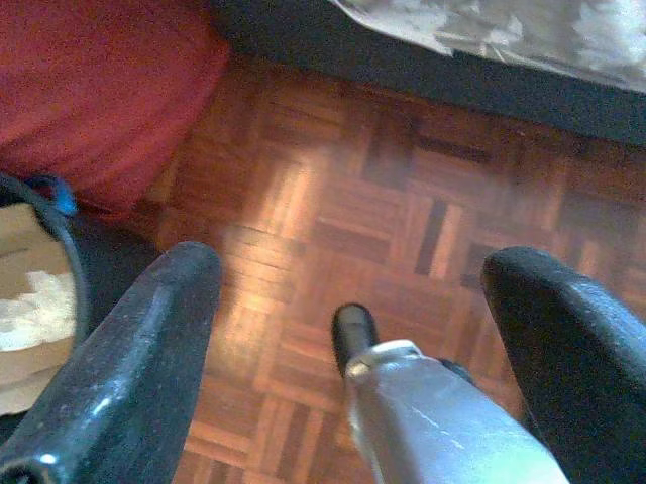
Input: distance the dark round container located at 40,292 and the parquet floor located at 404,193
A rough figure will do.
Output: 52 cm.
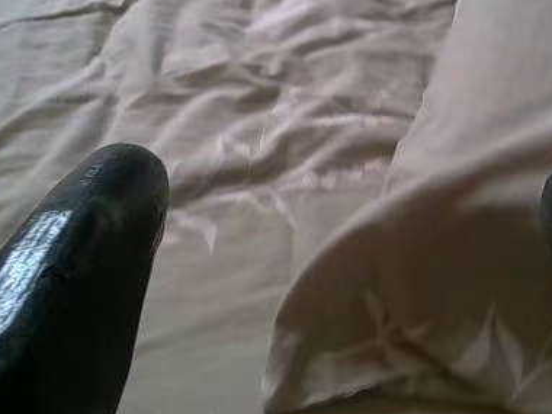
Input: distance pixel 318,256 and pixel 469,299
A rough figure will do.
Output: 8 cm.
